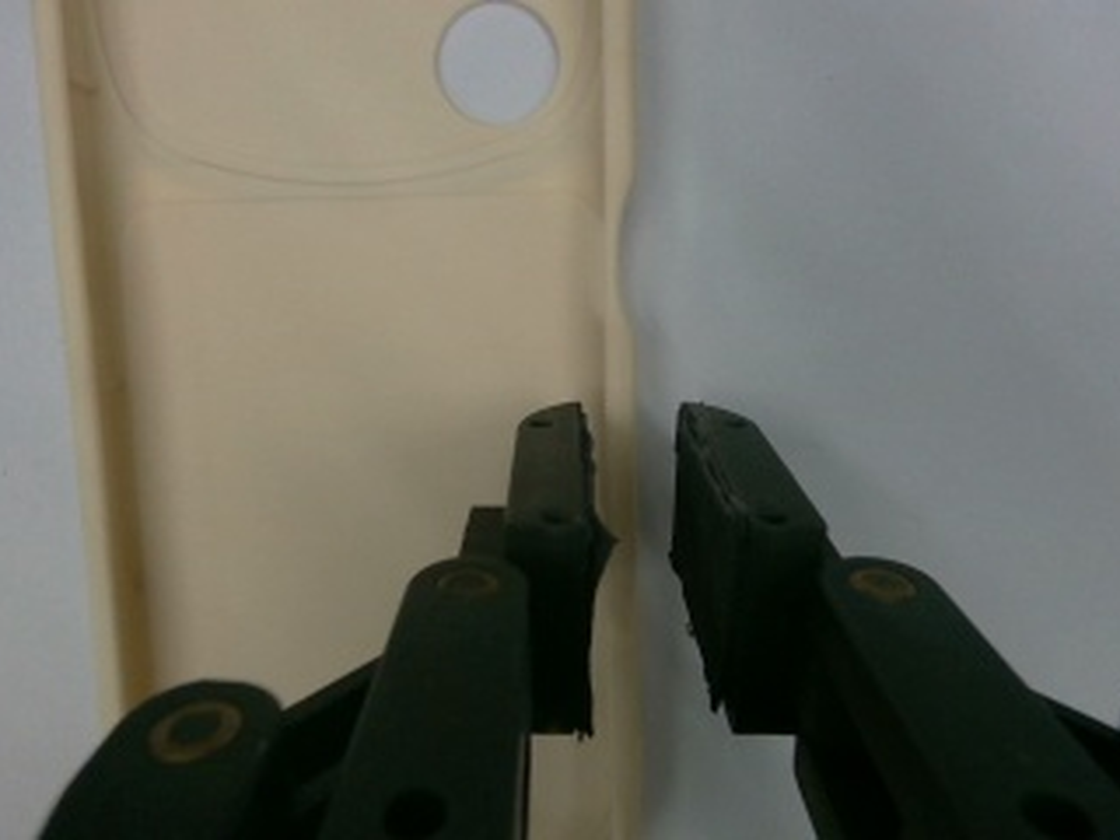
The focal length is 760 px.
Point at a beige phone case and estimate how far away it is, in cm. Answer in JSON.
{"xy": [337, 250], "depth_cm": 11.2}
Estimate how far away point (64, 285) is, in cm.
11.4
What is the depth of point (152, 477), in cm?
11.6
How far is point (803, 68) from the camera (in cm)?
10.9
